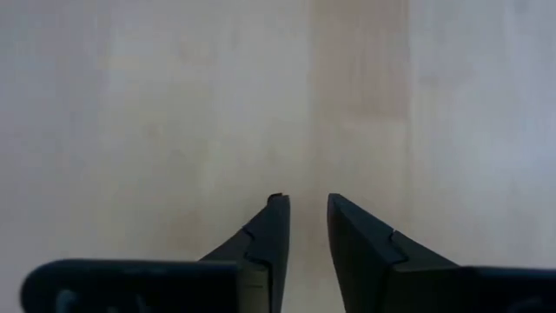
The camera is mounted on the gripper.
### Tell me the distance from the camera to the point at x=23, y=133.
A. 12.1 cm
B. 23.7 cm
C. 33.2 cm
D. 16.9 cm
A

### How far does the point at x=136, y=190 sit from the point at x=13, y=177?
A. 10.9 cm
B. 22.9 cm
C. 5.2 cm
C

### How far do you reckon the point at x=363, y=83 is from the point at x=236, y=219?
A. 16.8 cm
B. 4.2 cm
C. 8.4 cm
C

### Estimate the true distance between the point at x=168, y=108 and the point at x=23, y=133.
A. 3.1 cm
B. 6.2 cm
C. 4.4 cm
B

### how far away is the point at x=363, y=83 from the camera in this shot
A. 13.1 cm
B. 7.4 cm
A

